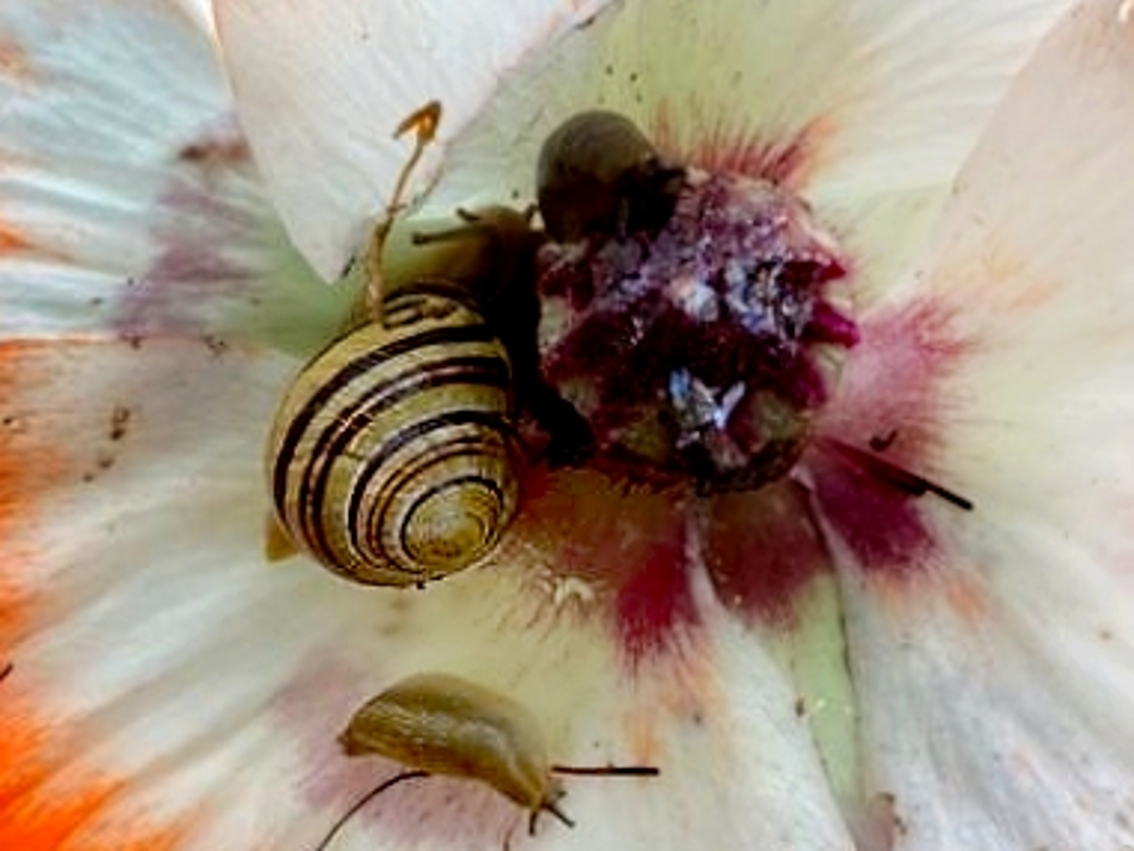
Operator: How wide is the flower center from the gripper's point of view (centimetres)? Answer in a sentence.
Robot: The flower center is approximately 1.6 centimetres in width.
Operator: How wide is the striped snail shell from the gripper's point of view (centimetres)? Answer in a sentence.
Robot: The real width of the striped snail shell is roughly 1.4 centimetres.
